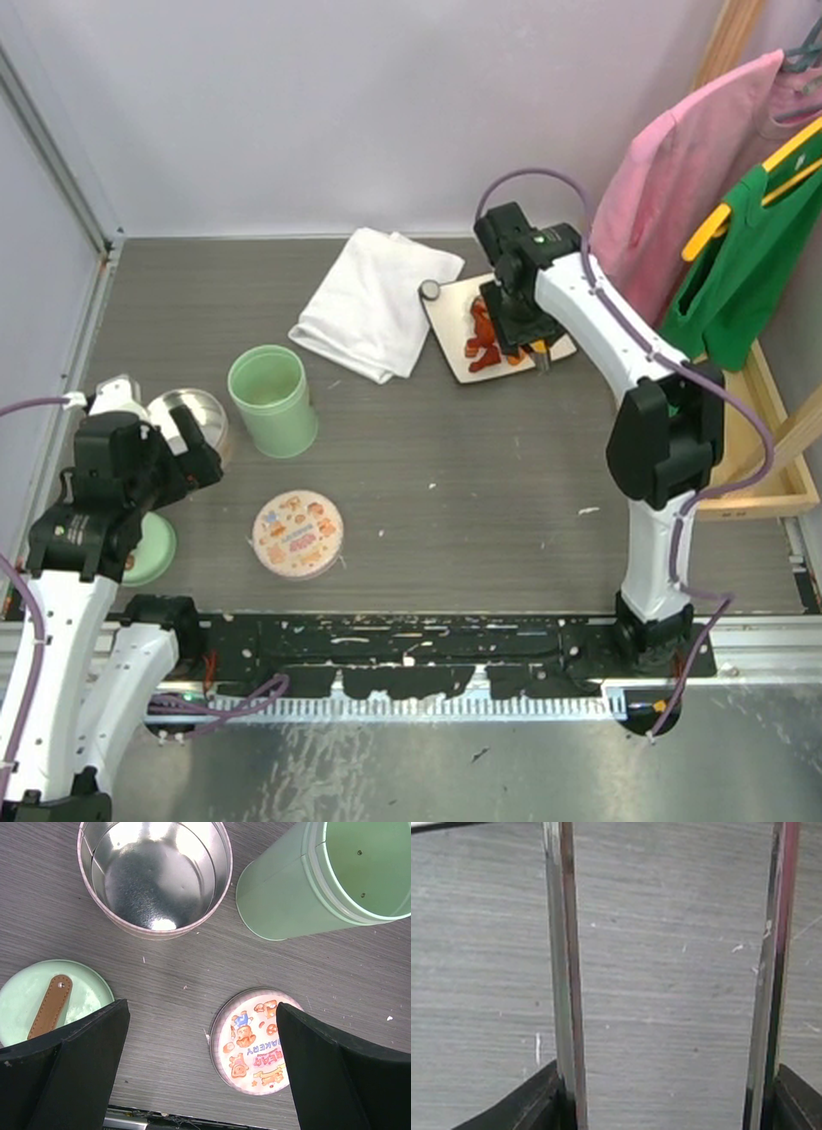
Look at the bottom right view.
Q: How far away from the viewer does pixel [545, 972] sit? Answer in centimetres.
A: Approx. 27.7 centimetres
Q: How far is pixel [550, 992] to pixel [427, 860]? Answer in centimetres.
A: Approx. 7.5 centimetres
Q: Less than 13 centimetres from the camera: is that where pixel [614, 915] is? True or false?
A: False
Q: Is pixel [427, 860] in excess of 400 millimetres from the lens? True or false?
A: False
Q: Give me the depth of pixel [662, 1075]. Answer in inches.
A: Approx. 12.4 inches
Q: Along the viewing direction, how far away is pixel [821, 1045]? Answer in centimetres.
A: Approx. 32.3 centimetres
